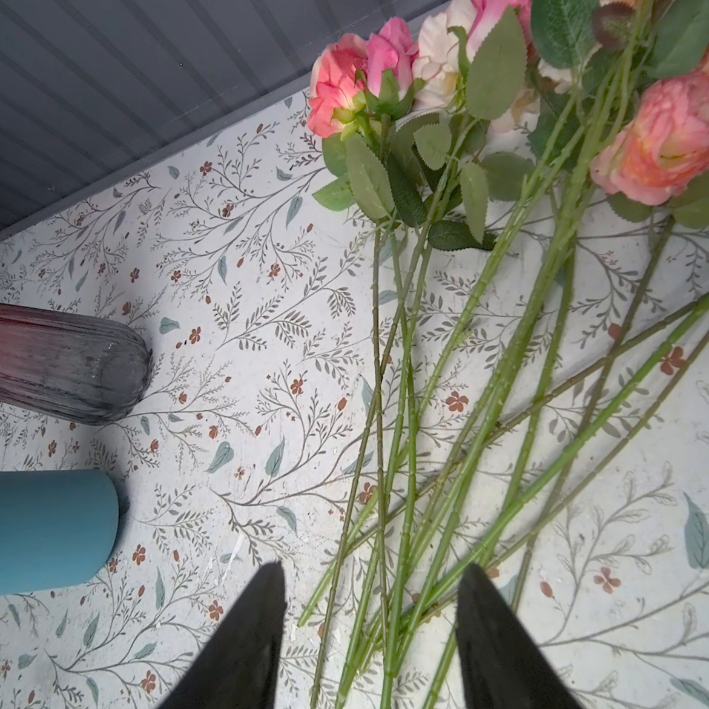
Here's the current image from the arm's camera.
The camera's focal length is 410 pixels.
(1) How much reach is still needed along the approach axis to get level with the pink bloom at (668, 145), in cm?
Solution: ~18.5 cm.
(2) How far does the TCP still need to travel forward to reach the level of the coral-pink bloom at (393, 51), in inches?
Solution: ~13.0 in.
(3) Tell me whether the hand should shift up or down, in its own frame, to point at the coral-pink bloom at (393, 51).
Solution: Up.
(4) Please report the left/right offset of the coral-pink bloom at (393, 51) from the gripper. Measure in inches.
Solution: Right by 0.5 in.
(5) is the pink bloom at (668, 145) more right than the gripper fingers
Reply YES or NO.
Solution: YES.
